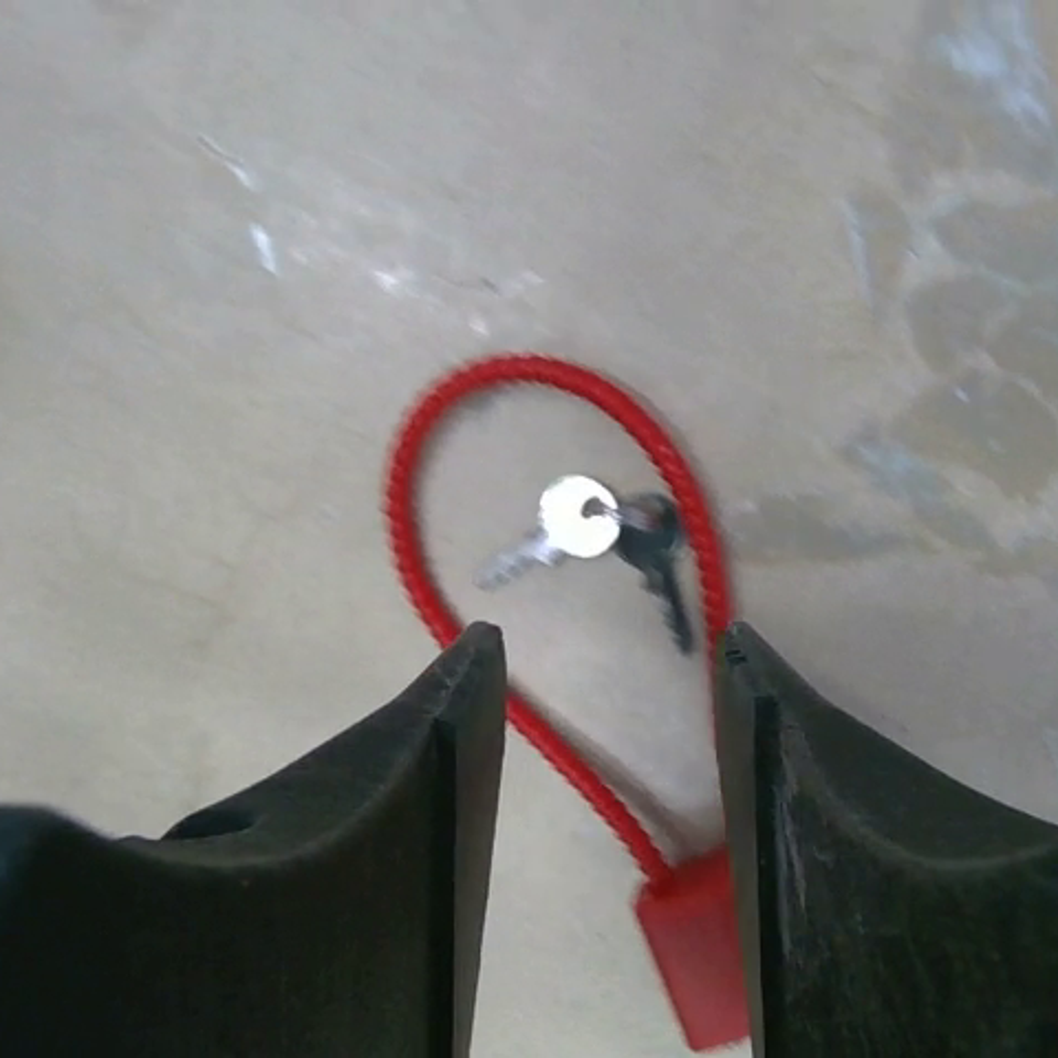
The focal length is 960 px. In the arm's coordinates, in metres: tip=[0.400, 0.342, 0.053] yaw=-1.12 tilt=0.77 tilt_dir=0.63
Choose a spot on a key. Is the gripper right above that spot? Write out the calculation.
Key: at (571, 534)
Where the gripper would land: (645, 594)
Error right in the image ≈ -0.014 m
Error up in the image ≈ 0.011 m
Image right, in the arm's axes = (cos(yaw), sin(yaw)) = (cos(-1.12), sin(-1.12)) = (0.436, -0.900)
Image up, in the arm's axes = (-sin(yaw), cos(yaw)) = (0.900, 0.436)
Move = error right * image right + error up * image up = -0.014 * (0.436, -0.900) + 0.011 * (0.900, 0.436) = (0.004, 0.017) m
Goal = tip + move = (0.400, 0.342) + (0.004, 0.017) = (0.404, 0.359) m
Distance to move = sqrt(0.004^2 + 0.017^2) = 0.017 m
Lined up (within 0.02 m)? 0.017 < 0.02, so yes
